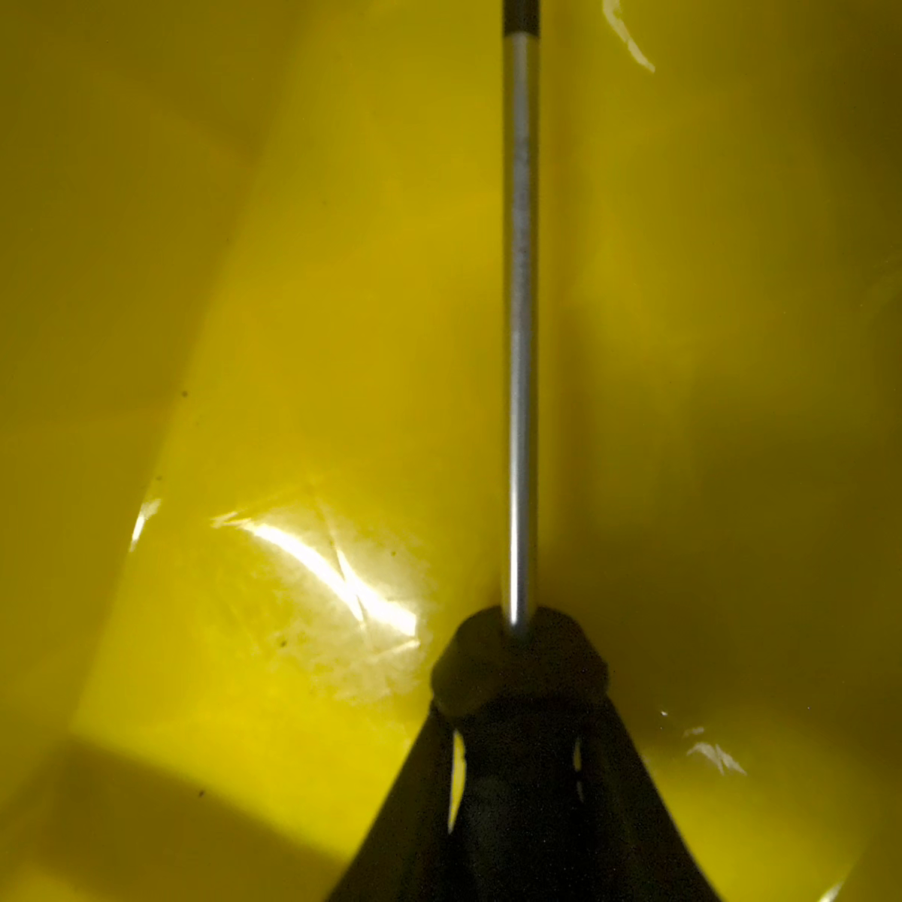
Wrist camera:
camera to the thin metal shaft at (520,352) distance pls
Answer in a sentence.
I'd estimate 8.2 cm.

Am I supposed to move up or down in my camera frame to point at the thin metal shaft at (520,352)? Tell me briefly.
Up, toward the thin metal shaft at (520,352).

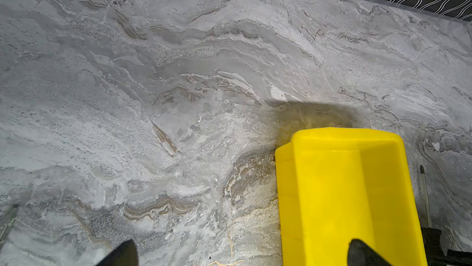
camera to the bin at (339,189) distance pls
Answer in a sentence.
I'd estimate 34.4 cm.

